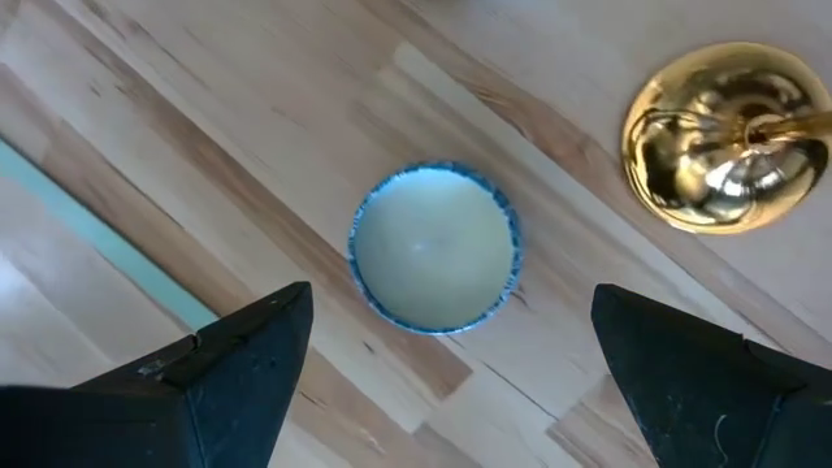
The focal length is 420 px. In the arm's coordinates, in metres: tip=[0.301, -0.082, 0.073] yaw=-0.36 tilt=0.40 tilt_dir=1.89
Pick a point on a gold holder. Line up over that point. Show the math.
Gold holder: at (726, 143)
Going straight down, the gripper lands at: (476, 289)
Error right in the picture ≈ 0.080 m
Error up in the picture ≈ 0.048 m
Picture right, in the arm's axes = (cos(yaw), sin(yaw)) = (cos(-0.36), sin(-0.36)) = (0.936, -0.352)
Picture up, in the arm's axes = (-sin(yaw), cos(yaw)) = (0.352, 0.936)
Move = error right × picture right + error up × picture up = 0.080 × (0.936, -0.352) + 0.048 × (0.352, 0.936) = (0.092, 0.017) m
New position = tip + move = (0.301, -0.082) + (0.092, 0.017) = (0.393, -0.065) m
Distance to move = √(0.092² + 0.017²) = 0.094 m
Lined up already (within 0.02 m)? 0.094 ≥ 0.02, so no
